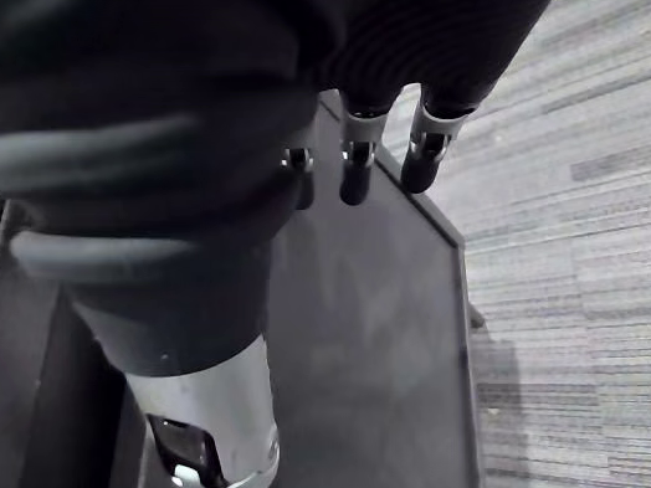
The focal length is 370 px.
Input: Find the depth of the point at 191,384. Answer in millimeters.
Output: 63 millimeters.
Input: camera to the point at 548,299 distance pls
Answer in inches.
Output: 23.6 inches.
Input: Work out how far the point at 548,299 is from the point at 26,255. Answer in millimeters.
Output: 676 millimeters.
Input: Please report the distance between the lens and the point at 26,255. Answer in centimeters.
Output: 4.9 centimeters.
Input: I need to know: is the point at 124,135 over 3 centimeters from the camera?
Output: Yes.
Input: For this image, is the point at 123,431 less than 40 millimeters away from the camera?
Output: No.
